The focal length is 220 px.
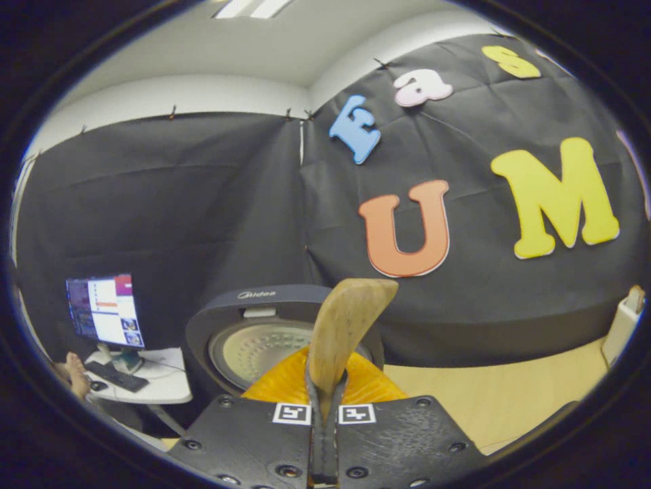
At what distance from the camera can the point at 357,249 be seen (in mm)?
825

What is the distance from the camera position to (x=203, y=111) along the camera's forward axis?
878 millimetres

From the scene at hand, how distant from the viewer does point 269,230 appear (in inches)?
38.20

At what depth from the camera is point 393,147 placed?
716 millimetres

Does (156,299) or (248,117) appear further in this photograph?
(248,117)

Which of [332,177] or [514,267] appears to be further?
[332,177]

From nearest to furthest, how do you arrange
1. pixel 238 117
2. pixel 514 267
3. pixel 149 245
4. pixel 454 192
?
pixel 514 267 < pixel 454 192 < pixel 149 245 < pixel 238 117

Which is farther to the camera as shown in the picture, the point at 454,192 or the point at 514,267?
the point at 454,192

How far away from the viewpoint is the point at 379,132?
2.477 feet

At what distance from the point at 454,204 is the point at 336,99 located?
2.850ft

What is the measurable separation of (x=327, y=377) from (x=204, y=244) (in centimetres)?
101.0

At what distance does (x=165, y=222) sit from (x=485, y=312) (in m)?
1.27

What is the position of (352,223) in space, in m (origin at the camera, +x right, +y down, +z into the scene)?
(0.106, -0.095, 0.853)

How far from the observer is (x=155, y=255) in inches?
31.37

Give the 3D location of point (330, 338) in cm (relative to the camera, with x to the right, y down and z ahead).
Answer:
(0.2, 4.5, 8.7)

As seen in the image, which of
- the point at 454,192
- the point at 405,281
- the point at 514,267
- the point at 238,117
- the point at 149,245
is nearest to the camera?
the point at 514,267

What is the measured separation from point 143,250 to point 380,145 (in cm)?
112.8

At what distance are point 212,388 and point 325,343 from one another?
1194 mm

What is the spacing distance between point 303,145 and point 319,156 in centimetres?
20.2

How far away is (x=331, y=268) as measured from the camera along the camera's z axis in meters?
0.91

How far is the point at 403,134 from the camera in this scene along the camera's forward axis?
2.216 feet

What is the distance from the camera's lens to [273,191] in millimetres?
1009

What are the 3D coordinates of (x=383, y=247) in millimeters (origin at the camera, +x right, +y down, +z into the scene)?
(199, 9, 747)
